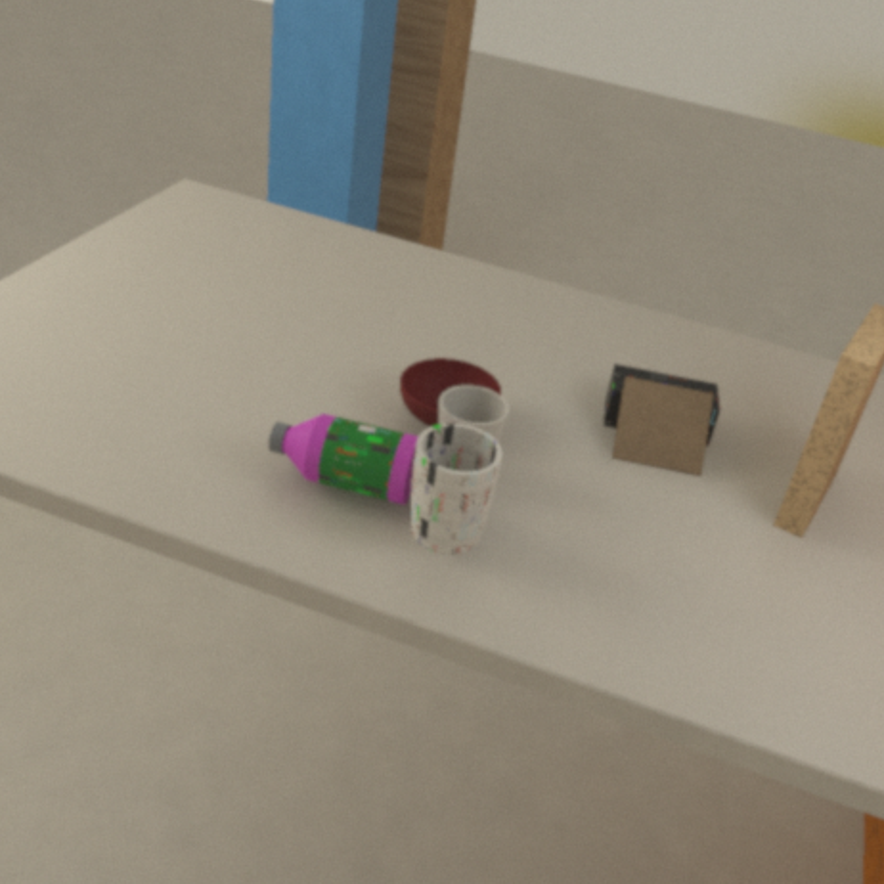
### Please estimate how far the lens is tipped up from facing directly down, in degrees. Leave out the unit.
55

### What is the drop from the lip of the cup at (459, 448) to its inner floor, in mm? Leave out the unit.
91

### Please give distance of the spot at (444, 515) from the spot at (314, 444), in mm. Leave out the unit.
145

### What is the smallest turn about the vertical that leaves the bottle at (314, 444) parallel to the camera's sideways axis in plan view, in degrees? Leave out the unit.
14

